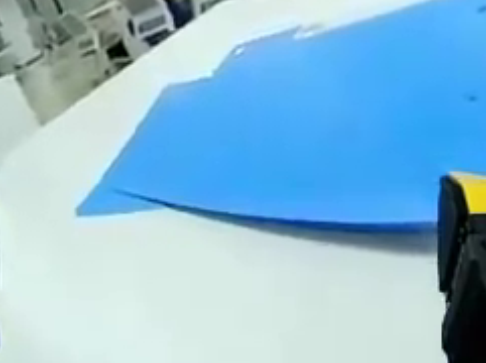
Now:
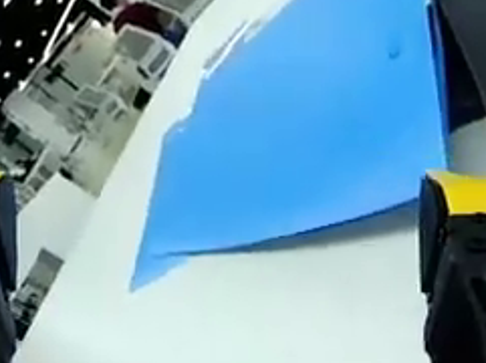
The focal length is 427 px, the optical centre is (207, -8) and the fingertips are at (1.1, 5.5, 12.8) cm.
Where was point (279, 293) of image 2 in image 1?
[266, 270]
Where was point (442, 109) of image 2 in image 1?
out of view
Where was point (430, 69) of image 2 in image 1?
out of view
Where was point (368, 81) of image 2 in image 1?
[422, 116]
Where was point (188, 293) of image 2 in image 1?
[153, 240]
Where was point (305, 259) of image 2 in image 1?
[304, 249]
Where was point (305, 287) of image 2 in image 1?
[298, 273]
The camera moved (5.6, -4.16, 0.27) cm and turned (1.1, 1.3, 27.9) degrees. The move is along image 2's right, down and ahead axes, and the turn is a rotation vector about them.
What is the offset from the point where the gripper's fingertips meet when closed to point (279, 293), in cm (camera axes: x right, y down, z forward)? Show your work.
Match in image 1: (266, 270)
Lens distortion: too large to triangulate
Depth by eye ≈ 18.9 cm
Right of the camera ≈ 3.9 cm
Down from the camera ≈ 16.6 cm
From the fingertips = (right, down, depth) - fingertips = (3.9, 16.6, 18.9) - (1.1, 5.5, 12.8) = (2.8, 11.1, 6.1) cm
Would closing now pinch that exact spot? no
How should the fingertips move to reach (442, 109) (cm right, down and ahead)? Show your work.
Match in image 1: out of view, so can't triangulate
Depth by eye ≈ 15.5 cm
Right of the camera ≈ 9.9 cm
Down from the camera ≈ 5.0 cm
From the fingertips = (right, down, depth) - fingertips = (9.9, 5.0, 15.5) - (1.1, 5.5, 12.8) = (8.8, -0.5, 2.7) cm
Would closing now pinch that exact spot? no
